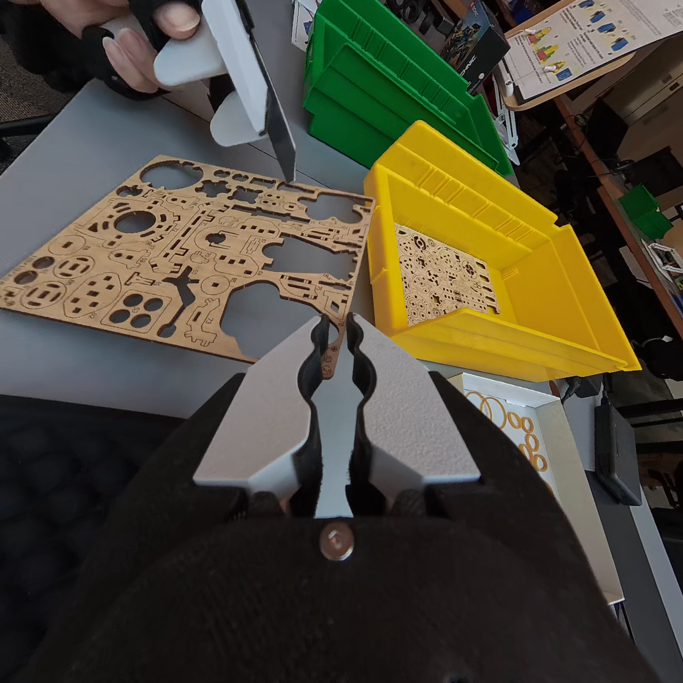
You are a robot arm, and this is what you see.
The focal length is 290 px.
Question: Compute the depth of point column 296, row 233 in camera coordinates. (Unit: inches) No need to be exact. Answer in a sentence.
Answer: I'd estimate 7 inches.

Question: is point column 69, row 350 behind point column 662, row 375 depth-wise
Yes or no?
Answer: No

Question: In three-dimensional space, how far apart are point column 296, row 233 and point column 504, row 404, in inches? No need to be exact. Tell me briefly.
Answer: About 12 inches apart.

Question: Depth reading at point column 407, row 227, in inches? No need to be exact. Tell me briefly.
Answer: Estimated at 14 inches.

Question: So how far away from us is point column 345, row 162 in this picture, in inches? No need to be exact. Tell me briefly.
Answer: 15 inches, roughly.

Question: distance between point column 220, row 236 and point column 69, row 350, in inches? No need to be exact. Tell me briefly.
Answer: Estimated: 4 inches.

Question: Please report the distance between the lens and point column 504, row 404. (Unit: inches) No need to be exact. Tell me briefly.
Answer: Roughly 13 inches from the viewpoint.

Question: Depth of point column 220, row 236 from the viewer, in inches? No need to be exact. Answer in a sentence.
Answer: That's 7 inches.

